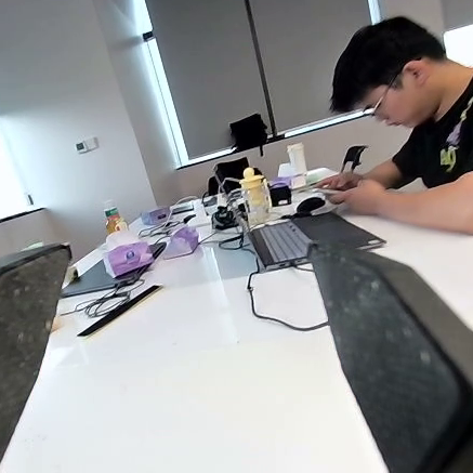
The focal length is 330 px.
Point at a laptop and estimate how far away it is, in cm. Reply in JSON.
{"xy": [279, 242], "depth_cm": 81.2}
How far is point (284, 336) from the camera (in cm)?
45.2
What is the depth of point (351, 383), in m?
0.082
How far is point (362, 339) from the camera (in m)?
0.075
